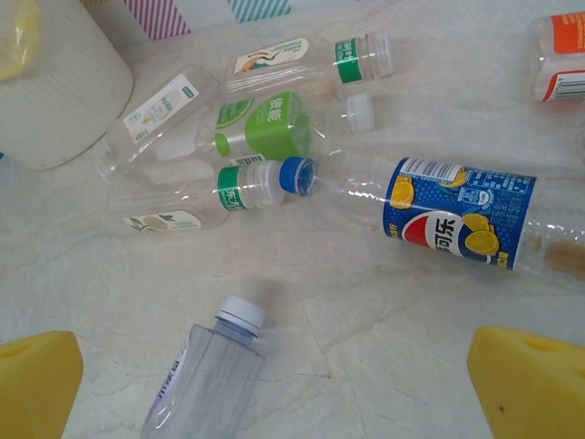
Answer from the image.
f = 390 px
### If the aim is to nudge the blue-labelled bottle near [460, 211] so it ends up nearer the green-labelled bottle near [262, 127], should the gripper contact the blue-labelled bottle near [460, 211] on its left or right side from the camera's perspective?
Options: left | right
right

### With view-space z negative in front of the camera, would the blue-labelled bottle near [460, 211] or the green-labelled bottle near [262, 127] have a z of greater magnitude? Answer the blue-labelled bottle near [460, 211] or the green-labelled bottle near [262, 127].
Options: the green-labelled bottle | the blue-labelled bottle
the green-labelled bottle

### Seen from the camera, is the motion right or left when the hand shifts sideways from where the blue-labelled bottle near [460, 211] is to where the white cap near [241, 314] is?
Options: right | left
left

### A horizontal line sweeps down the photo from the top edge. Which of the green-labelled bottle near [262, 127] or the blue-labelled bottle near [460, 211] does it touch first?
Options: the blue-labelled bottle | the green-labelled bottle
the green-labelled bottle

